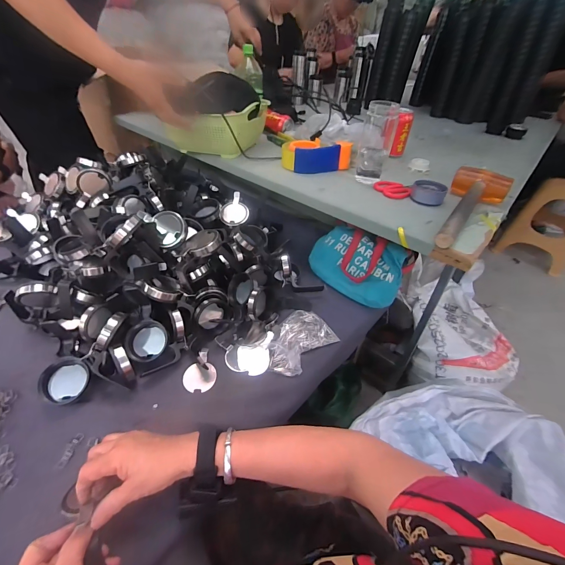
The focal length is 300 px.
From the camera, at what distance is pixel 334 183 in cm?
68.2

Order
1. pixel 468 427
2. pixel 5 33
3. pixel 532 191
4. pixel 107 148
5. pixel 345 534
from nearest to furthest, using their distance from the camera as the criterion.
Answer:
pixel 345 534 < pixel 468 427 < pixel 5 33 < pixel 107 148 < pixel 532 191

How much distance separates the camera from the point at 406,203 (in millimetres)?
621

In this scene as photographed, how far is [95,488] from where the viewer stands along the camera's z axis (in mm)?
356

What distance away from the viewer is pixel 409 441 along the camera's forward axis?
1.548ft

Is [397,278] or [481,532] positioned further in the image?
[397,278]

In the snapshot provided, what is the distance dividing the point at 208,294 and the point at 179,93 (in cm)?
42.2

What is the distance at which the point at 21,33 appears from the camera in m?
0.762

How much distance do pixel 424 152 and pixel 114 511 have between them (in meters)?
1.043

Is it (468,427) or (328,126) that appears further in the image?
(328,126)

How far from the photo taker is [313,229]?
896 mm

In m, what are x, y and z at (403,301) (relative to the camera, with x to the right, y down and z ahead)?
(0.367, 0.057, 0.904)

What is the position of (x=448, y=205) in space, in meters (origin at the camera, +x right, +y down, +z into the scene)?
(0.339, -0.156, 0.609)

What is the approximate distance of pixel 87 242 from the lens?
539 millimetres

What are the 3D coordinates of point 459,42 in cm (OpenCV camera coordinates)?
(62.9, -85.3, 106.5)

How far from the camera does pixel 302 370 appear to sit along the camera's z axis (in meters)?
0.525

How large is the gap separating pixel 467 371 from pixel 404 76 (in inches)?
45.75

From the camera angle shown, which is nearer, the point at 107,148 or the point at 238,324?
the point at 238,324

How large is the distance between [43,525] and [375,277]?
637 mm

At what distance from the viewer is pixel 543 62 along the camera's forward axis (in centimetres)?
103.4

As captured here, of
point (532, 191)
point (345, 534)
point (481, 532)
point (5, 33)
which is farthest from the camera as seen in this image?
point (532, 191)

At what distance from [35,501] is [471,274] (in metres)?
1.478

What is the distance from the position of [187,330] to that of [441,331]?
727 millimetres
